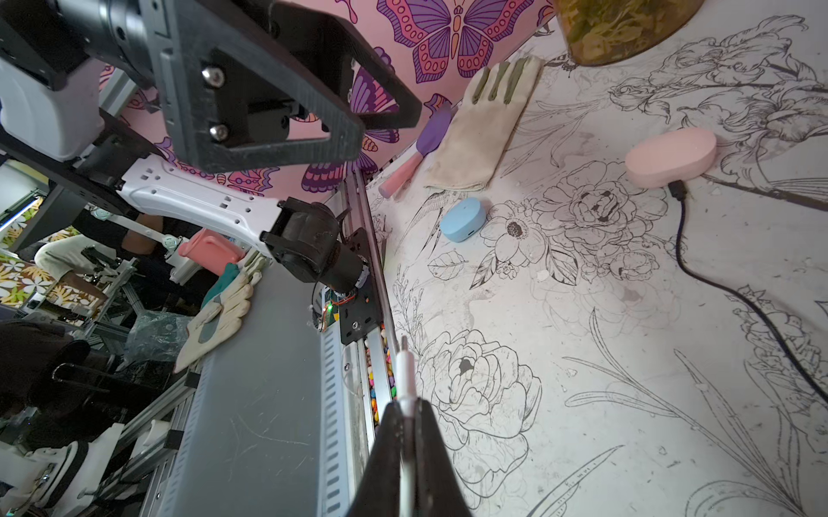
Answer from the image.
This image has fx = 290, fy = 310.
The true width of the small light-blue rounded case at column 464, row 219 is 56 mm.
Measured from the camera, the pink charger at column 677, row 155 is 243 mm away.
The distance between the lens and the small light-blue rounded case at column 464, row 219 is 358 mm.
